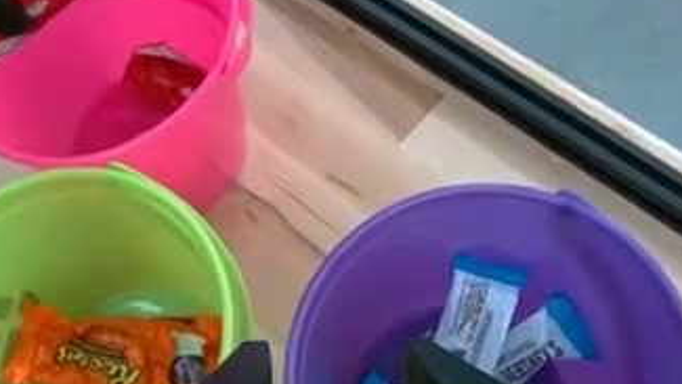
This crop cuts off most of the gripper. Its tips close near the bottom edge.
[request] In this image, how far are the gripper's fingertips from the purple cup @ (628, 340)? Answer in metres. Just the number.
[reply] 0.209
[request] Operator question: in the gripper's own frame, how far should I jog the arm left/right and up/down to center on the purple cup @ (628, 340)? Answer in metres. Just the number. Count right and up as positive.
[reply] (0.126, -0.071)
